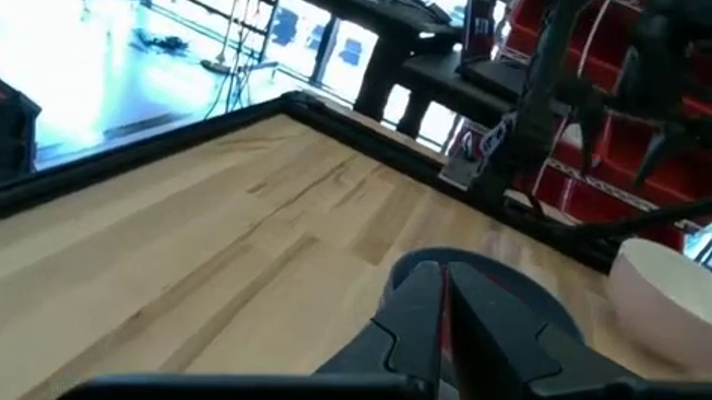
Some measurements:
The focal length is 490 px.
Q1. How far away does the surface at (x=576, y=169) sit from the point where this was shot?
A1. 2058 mm

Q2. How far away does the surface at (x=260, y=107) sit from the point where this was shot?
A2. 759 mm

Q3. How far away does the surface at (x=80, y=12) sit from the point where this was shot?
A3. 3113 mm

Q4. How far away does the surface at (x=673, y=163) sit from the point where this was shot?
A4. 2039 mm

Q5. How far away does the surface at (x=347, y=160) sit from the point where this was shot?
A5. 743 mm

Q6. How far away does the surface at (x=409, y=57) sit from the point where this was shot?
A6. 1098 mm

